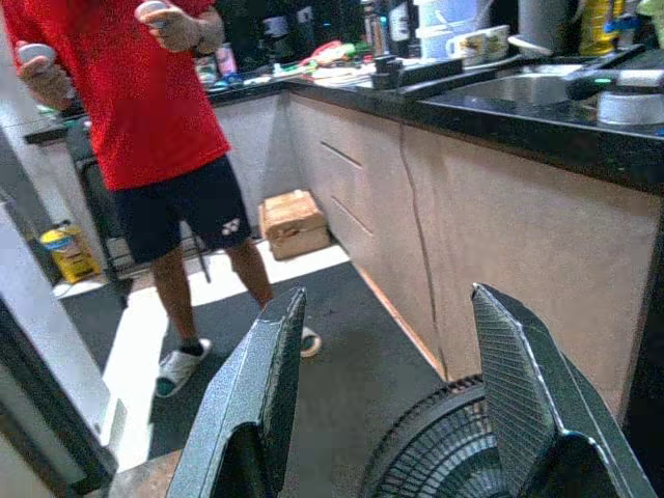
Compute the depth of point [34, 81] in camera coordinates. Measure in cm. Answer in a sentence. Answer: The depth is 87.7 centimetres.
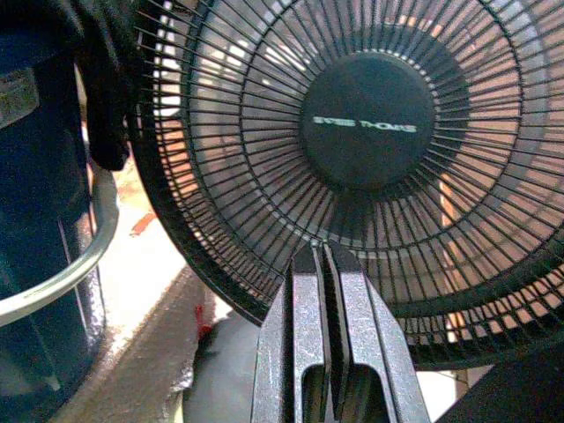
Compute the depth of point [373, 177] in camera coordinates. Measure in cm. Answer in a sentence. Answer: The depth is 22.0 centimetres.
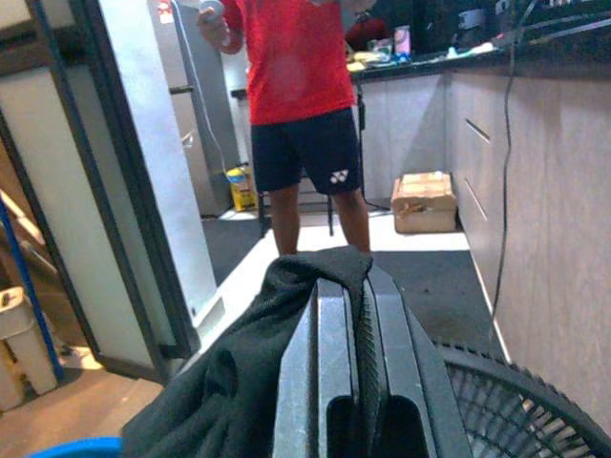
Compute the depth of point [280, 121] in camera coordinates. Measure in cm. Answer in a sentence. Answer: The depth is 116.6 centimetres.
